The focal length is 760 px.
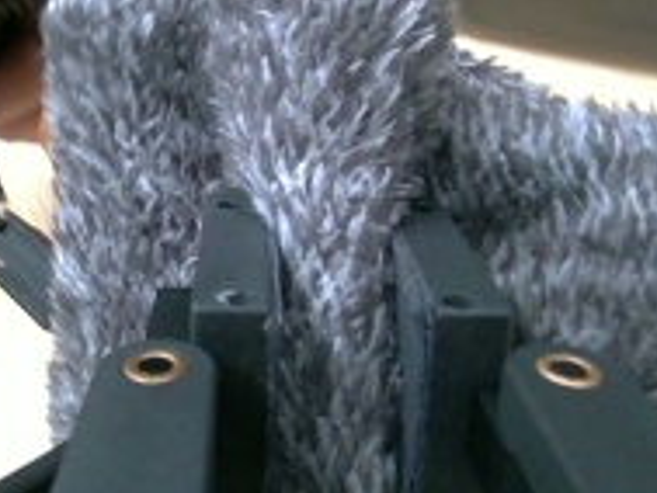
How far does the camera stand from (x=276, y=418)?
87 mm

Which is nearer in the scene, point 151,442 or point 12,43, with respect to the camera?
point 151,442

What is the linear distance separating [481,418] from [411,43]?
4.4 cm

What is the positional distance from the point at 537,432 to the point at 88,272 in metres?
0.065

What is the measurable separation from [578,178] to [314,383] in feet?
0.141

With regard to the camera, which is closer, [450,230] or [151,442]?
[151,442]

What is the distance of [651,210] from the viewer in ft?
0.322

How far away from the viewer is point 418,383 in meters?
0.081

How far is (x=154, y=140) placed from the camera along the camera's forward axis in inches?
4.06

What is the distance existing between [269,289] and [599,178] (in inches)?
1.84

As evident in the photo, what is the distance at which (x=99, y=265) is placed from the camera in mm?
104

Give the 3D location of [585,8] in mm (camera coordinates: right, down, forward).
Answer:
(111, -104, 336)

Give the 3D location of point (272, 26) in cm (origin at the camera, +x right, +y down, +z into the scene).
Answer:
(-0.7, -2.7, 9.0)

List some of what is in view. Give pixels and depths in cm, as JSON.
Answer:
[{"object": "cloth", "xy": [290, 71], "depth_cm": 8.9}]

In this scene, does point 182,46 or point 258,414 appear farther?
point 182,46

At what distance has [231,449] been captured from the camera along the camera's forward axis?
0.260 feet

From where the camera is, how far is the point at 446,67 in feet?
0.320

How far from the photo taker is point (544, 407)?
0.227 ft
